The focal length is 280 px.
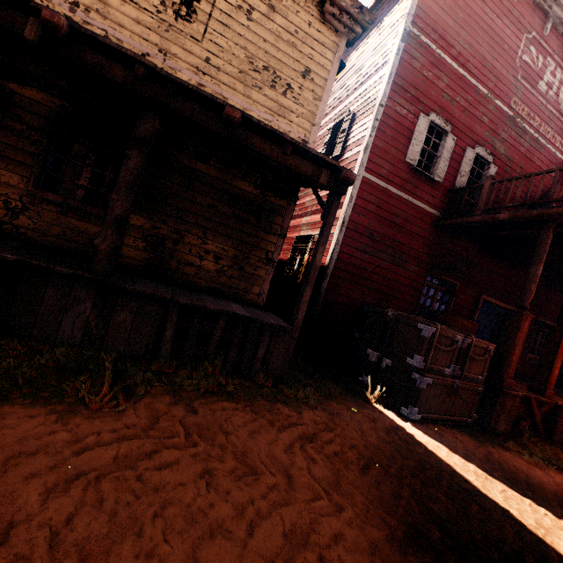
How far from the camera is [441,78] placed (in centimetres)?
787

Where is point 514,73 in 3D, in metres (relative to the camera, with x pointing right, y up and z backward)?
(7.32, 6.55, -8.86)

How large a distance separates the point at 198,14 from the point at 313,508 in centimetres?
800

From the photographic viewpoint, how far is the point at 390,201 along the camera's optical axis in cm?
774

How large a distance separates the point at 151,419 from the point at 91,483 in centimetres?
92

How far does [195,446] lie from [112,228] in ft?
9.70

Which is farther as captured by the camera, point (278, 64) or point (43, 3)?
point (278, 64)

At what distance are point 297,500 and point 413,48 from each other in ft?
33.1

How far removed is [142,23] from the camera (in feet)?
17.1

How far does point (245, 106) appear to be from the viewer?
6.00 metres

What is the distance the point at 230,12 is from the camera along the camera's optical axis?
570 cm

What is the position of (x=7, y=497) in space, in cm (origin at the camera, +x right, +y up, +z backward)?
(-163, -129, -168)

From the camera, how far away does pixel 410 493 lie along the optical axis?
116 inches

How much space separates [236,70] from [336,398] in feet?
22.4

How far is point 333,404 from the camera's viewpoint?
4.71 m

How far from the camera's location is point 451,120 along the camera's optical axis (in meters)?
8.18

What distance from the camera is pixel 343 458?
3.18 m

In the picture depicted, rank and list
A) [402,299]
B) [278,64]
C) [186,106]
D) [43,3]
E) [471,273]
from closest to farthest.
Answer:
[186,106] → [43,3] → [278,64] → [402,299] → [471,273]

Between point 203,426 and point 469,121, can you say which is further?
point 469,121

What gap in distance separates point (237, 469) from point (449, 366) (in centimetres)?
475

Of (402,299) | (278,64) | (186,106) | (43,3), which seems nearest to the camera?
(186,106)

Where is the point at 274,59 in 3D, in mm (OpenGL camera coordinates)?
(-144, 4833, -6125)

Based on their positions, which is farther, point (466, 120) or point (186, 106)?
point (466, 120)
